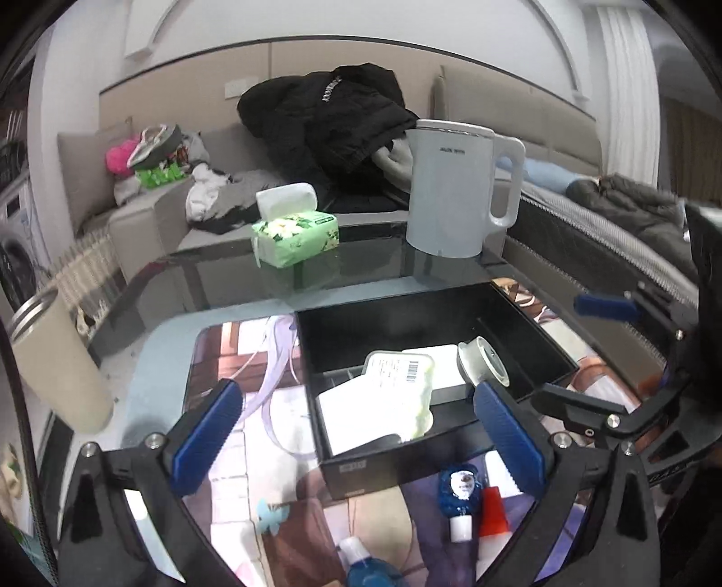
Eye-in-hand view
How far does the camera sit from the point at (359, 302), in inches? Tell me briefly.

That's 8.3 in.

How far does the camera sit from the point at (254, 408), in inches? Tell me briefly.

That's 8.3 in.

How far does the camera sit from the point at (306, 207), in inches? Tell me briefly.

That's 17.2 in.

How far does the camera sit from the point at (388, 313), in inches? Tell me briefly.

That's 8.7 in.

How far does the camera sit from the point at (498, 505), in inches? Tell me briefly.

That's 4.9 in.

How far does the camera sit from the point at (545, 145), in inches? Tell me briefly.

That's 55.0 in.

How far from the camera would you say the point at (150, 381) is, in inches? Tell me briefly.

The depth is 8.7 in.

